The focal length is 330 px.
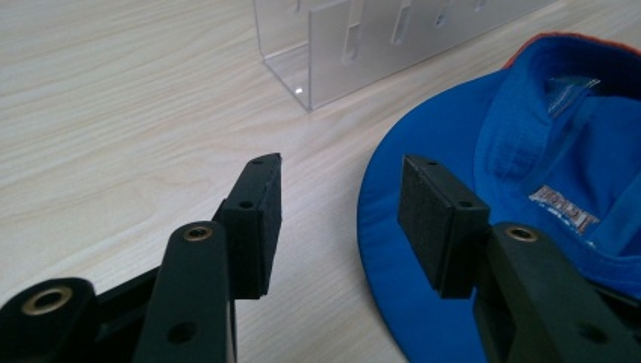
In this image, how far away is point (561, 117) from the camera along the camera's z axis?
181 millimetres

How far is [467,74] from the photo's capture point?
23.9 centimetres

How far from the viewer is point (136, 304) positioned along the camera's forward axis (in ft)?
0.222

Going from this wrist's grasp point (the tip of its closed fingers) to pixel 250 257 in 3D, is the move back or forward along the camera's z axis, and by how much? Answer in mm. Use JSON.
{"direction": "back", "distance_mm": 31}

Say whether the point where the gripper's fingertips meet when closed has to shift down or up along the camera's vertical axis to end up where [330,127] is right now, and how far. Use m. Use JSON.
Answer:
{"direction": "up", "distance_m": 0.036}

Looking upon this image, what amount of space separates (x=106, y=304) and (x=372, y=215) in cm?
11.2

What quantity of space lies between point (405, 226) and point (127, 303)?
0.254ft

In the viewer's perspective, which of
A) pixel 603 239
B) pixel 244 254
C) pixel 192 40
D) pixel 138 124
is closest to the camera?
pixel 244 254

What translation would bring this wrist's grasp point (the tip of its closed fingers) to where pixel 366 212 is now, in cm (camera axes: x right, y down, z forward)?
(1.2, 1.2, 4.2)

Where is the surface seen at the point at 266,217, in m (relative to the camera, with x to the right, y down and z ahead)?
(-0.014, 0.009, 0.084)

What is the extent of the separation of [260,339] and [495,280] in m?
0.102

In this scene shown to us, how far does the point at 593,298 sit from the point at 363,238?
3.97 inches

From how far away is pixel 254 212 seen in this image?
0.254ft

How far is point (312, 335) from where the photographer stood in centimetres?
13.9

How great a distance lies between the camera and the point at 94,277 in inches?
5.89

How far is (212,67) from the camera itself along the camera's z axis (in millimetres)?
233

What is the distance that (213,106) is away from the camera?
0.696 ft

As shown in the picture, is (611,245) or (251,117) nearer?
(611,245)

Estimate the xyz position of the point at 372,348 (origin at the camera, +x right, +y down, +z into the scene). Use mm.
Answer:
(22, 70, 137)

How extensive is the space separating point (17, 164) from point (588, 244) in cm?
30.5

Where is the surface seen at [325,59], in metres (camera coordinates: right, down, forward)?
(0.003, -0.068, 0.182)

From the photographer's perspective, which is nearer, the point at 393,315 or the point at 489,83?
the point at 393,315

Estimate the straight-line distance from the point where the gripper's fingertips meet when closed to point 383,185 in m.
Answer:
0.048

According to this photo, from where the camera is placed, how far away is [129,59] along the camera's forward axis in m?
0.235

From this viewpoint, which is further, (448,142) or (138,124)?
(138,124)

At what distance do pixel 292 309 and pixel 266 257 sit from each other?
0.233 ft

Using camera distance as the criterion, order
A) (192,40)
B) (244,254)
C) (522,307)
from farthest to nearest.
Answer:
(192,40) > (244,254) > (522,307)
